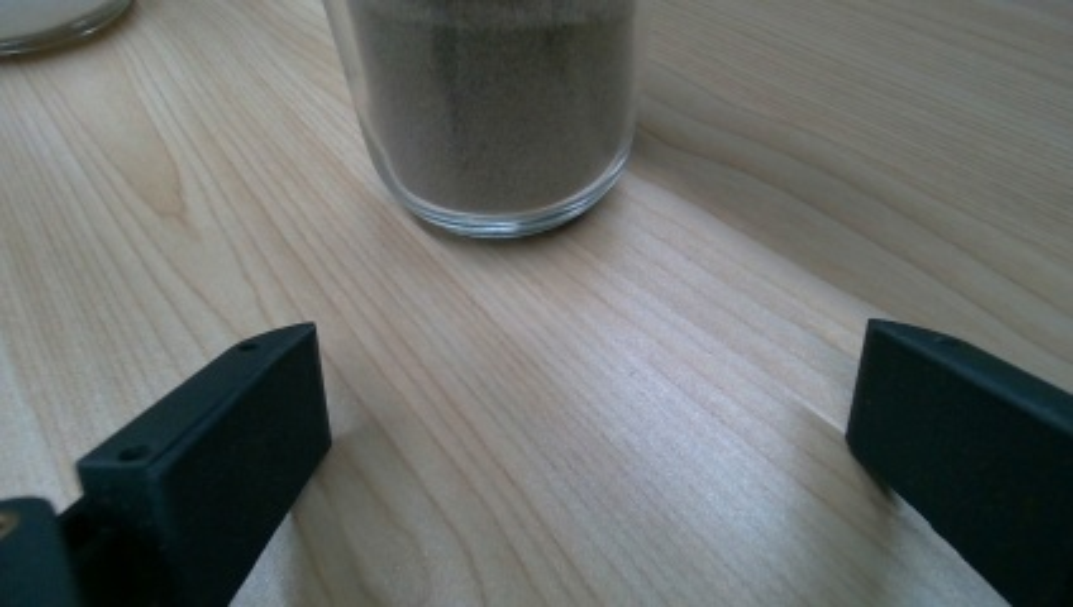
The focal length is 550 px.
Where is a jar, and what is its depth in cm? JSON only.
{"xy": [494, 82], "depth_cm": 11.3}
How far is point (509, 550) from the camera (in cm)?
10.2
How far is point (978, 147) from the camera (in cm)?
17.8
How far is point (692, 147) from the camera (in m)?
0.175
